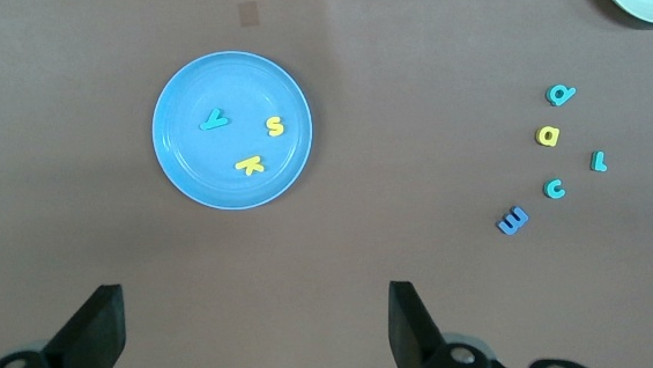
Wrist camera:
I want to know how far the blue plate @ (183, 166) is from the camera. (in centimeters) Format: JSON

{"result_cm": 57.3}

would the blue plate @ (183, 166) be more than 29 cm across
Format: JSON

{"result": false}

